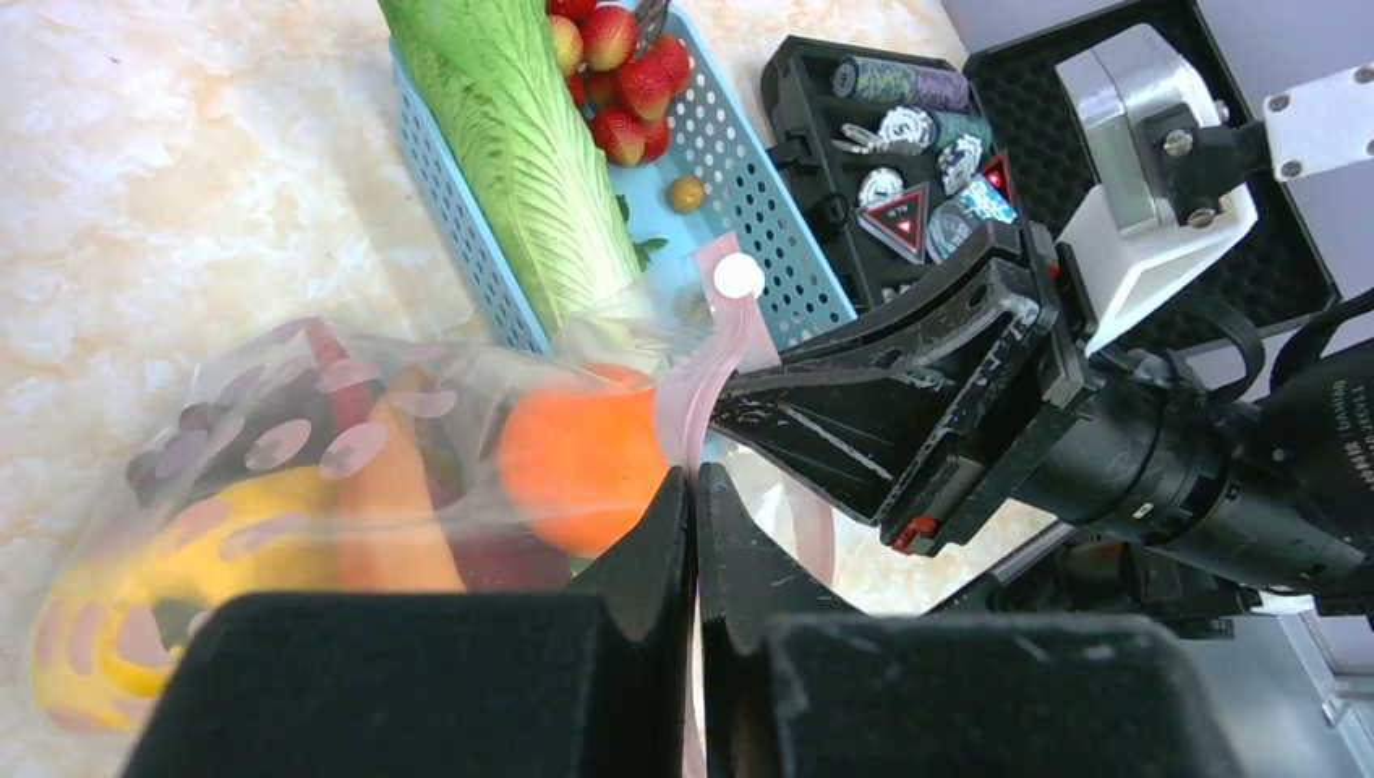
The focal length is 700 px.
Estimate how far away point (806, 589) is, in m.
0.083
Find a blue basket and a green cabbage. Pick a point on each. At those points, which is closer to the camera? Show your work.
Blue basket: pixel (718, 153), depth ≈ 50.5 cm
Green cabbage: pixel (473, 44), depth ≈ 35.1 cm
Compare the depths: 35.1 < 50.5
Answer: green cabbage
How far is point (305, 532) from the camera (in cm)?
24.5
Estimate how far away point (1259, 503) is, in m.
0.204
